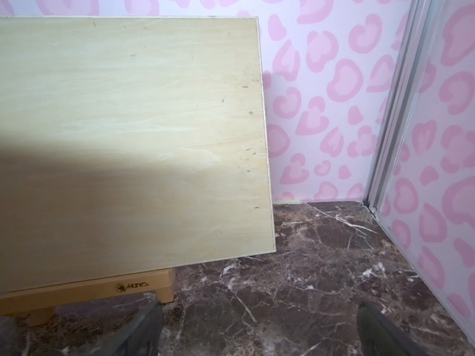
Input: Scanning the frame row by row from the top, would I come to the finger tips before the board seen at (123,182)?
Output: No.
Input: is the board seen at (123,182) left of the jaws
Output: Yes.
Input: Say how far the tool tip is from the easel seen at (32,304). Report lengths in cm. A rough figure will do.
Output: Distance is 32 centimetres.
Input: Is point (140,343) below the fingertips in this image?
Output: Yes.
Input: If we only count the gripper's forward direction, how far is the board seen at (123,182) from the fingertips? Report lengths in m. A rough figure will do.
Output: 0.16 metres forward.
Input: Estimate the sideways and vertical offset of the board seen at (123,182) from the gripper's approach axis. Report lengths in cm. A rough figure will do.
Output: Move 18 centimetres left and 3 centimetres down.
